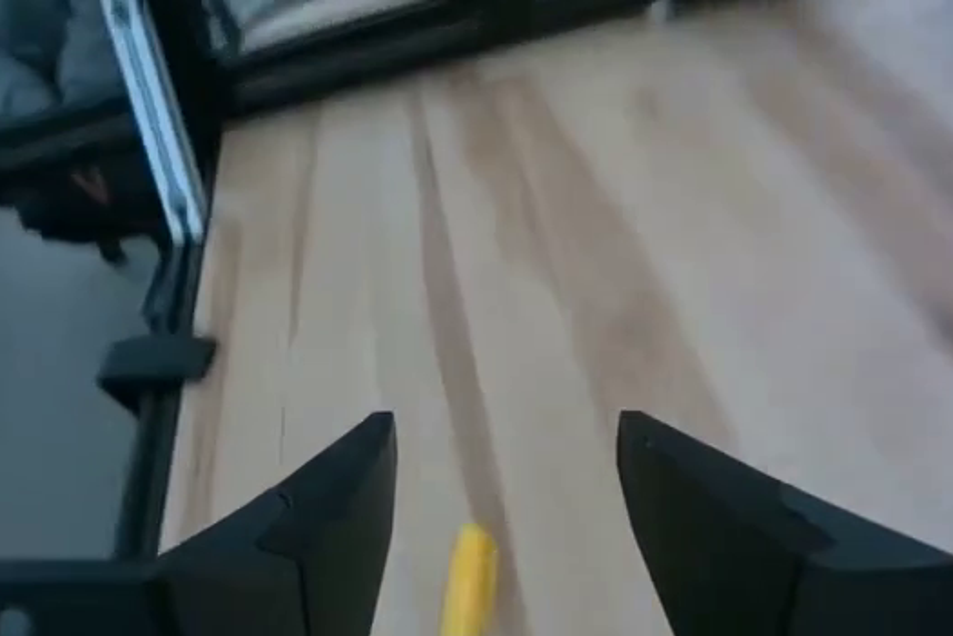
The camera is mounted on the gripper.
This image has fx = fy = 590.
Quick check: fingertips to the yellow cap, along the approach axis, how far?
About 58 millimetres
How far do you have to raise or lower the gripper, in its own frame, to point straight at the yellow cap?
Down by 96 millimetres
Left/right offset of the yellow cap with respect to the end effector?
Left by 4 millimetres
